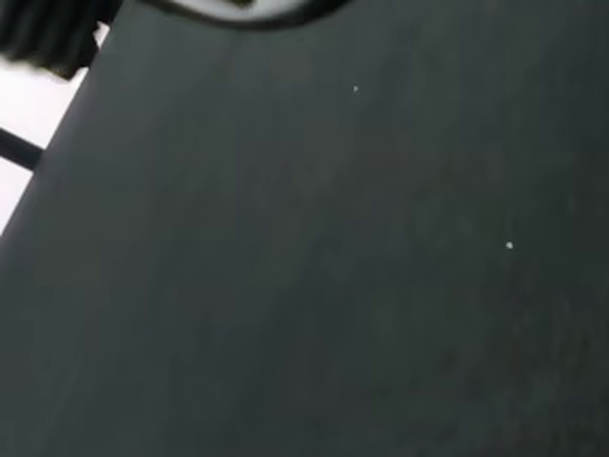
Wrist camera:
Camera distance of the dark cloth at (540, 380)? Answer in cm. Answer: 14.8 cm
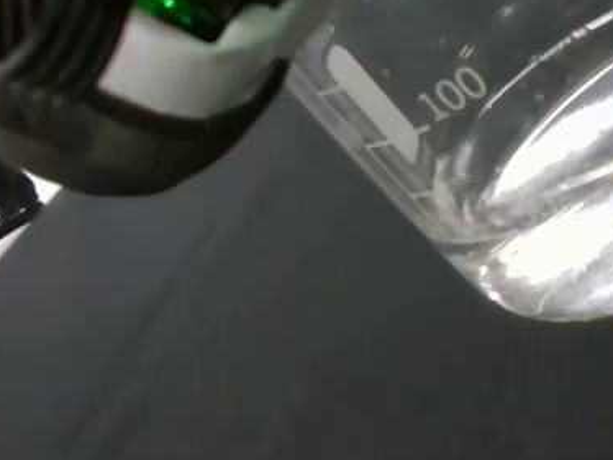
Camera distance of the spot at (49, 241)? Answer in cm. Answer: 55.4 cm
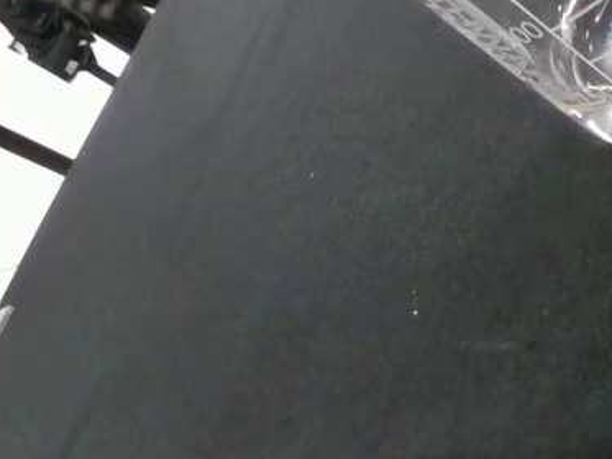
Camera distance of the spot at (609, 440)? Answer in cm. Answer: 14.7 cm
